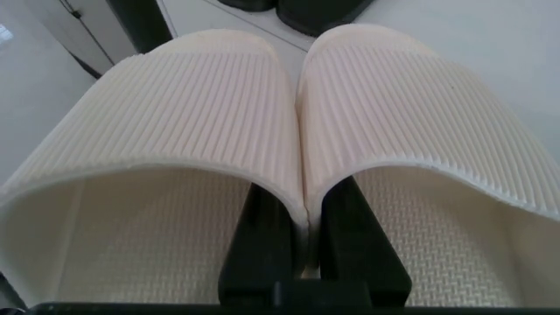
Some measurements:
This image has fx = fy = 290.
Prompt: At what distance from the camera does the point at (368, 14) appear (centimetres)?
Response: 36.4

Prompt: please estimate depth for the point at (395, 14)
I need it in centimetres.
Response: 35.0

